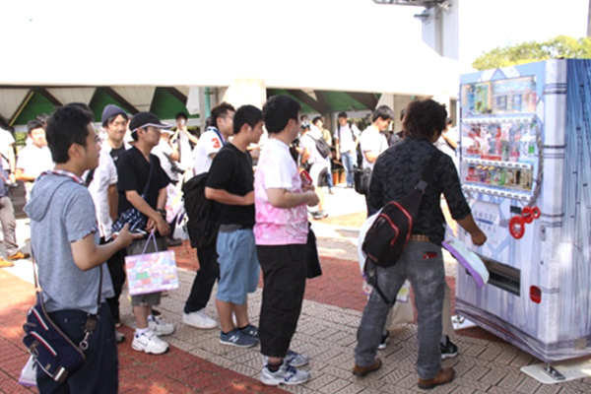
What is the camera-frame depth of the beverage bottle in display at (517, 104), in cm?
352.5
